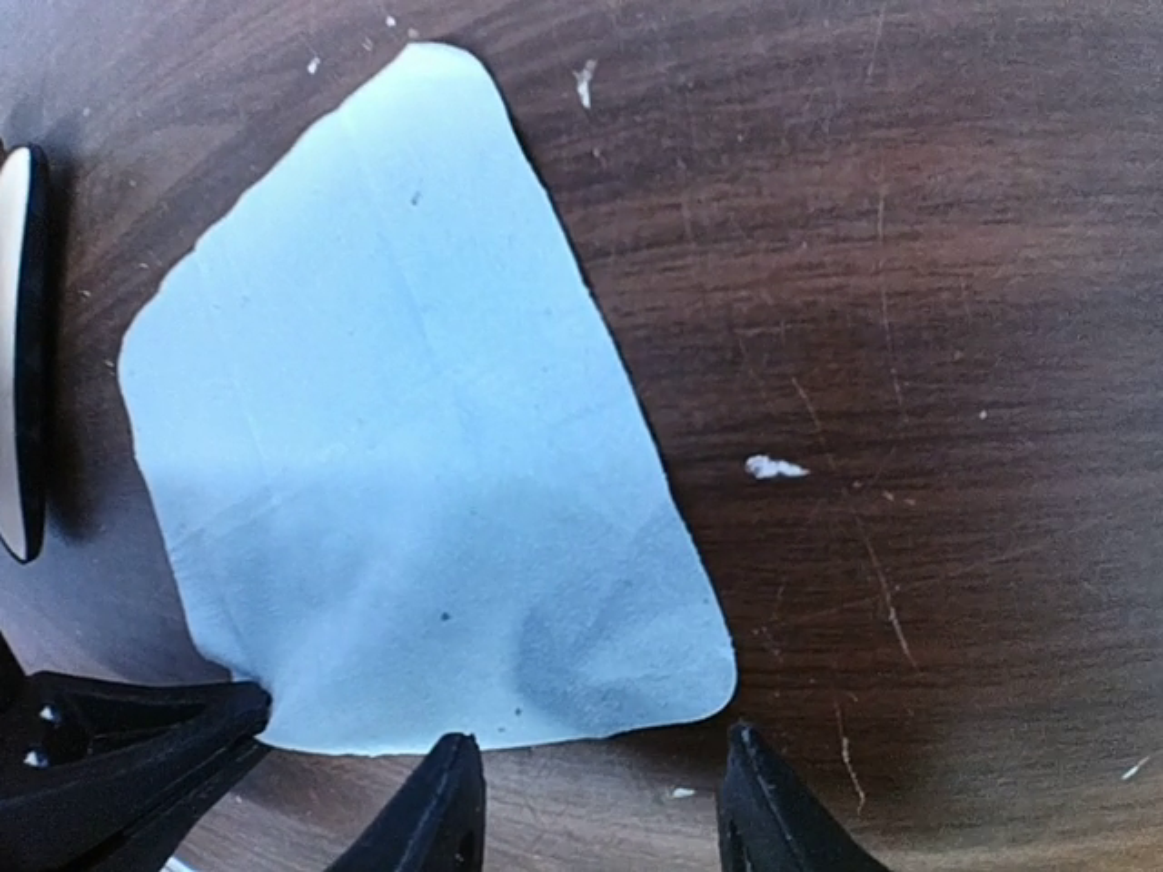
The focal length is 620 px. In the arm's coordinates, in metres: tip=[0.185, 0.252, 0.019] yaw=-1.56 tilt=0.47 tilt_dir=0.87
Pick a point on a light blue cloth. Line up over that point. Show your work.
Light blue cloth: pixel (426, 535)
Spot straight below the gripper: (624, 724)
Gap right in the picture ≈ -0.038 m
Gap up in the picture ≈ 0.033 m
Picture right, in the arm's axes = (cos(yaw), sin(yaw)) = (cos(-1.56), sin(-1.56)) = (0.011, -1.000)
Picture up, in the arm's axes = (-sin(yaw), cos(yaw)) = (1.000, 0.011)
Move = gap right · picture right + gap up · picture up = -0.038 · (0.011, -1.000) + 0.033 · (1.000, 0.011) = (0.033, 0.038) m
Goal = tip + move = (0.185, 0.252) + (0.033, 0.038) = (0.218, 0.290) m
Length of the move = √(0.033² + 0.038²) = 0.050 m
Lined up to begin with (within 0.02 m)? 0.050 ≥ 0.02, so no
